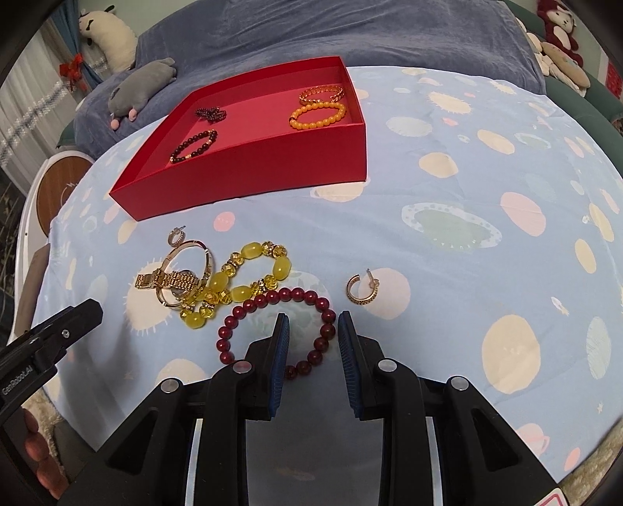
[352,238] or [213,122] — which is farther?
[213,122]

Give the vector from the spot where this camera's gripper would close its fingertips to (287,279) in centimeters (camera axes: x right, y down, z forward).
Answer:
(-1.7, -2.6, 1.6)

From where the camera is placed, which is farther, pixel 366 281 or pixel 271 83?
pixel 271 83

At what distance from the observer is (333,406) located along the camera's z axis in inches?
4.15

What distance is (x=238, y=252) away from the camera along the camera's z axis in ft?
0.530

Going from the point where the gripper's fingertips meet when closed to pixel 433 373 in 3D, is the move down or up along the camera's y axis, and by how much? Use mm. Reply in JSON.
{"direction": "down", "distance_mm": 21}

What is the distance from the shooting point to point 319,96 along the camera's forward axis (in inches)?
10.55

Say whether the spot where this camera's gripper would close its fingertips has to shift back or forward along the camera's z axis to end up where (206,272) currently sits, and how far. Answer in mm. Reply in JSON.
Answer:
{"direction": "forward", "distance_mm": 22}

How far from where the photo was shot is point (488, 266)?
123mm

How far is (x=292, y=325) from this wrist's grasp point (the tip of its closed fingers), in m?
0.012

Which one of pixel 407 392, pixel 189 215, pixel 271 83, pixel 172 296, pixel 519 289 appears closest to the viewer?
pixel 407 392

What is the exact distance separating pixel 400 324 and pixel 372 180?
0.360 ft

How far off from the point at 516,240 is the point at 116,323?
323mm

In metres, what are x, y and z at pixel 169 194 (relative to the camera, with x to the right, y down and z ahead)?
(-0.126, -0.059, 0.180)

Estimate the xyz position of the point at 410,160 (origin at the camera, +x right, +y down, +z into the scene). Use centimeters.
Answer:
(8.2, -8.5, 17.9)

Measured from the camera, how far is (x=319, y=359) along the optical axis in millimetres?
117

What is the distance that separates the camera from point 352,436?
0.096m

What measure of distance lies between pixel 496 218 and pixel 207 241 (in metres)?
0.219

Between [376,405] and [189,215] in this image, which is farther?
[189,215]

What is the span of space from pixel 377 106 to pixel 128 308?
13.02 inches

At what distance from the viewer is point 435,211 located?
0.150m

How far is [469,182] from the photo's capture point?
0.519 ft

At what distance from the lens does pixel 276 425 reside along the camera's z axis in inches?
4.10

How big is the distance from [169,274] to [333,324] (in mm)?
128

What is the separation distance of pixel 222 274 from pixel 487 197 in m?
0.202

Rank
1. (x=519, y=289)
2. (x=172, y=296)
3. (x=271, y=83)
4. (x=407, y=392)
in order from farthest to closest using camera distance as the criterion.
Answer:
(x=271, y=83) > (x=172, y=296) > (x=519, y=289) > (x=407, y=392)

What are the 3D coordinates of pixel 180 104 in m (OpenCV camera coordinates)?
(-0.197, -0.234, 0.262)
